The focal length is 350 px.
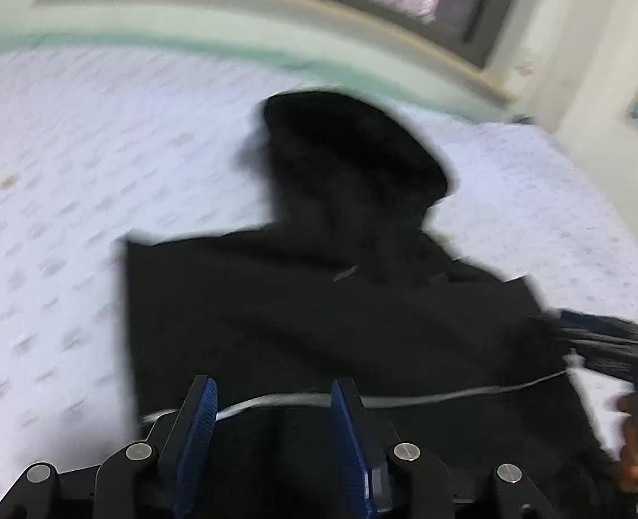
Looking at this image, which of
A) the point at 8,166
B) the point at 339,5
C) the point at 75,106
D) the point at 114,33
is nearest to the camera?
the point at 8,166

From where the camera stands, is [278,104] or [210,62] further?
[210,62]

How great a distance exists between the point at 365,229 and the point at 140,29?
694 millimetres

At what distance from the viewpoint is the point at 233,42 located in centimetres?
68.6

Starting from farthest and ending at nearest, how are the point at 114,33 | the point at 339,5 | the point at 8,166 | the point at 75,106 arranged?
1. the point at 339,5
2. the point at 114,33
3. the point at 75,106
4. the point at 8,166

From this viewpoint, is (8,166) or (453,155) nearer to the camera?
(8,166)

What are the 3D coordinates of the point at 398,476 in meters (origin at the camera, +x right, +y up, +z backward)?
(0.019, -0.048, -0.067)

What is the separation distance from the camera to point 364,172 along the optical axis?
1.536 ft

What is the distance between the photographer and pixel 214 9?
2.036ft

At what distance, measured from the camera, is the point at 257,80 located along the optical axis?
590 mm

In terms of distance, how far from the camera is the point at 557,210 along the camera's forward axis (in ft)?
2.29

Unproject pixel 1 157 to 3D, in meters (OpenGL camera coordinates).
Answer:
(-0.363, 0.135, -0.267)

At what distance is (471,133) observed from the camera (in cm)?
84.3

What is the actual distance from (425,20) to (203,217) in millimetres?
988

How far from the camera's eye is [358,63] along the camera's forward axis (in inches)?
31.68

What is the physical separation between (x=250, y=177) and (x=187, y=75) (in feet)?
0.96

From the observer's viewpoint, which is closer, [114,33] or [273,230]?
[273,230]

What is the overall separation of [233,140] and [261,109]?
0.252 ft

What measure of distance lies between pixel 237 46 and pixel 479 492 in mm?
873

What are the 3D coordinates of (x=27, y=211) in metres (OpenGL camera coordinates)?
(-0.279, 0.055, -0.248)

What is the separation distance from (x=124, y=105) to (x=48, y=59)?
26.3 cm

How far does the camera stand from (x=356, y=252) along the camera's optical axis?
13.77 inches

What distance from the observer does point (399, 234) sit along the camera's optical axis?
1.314ft
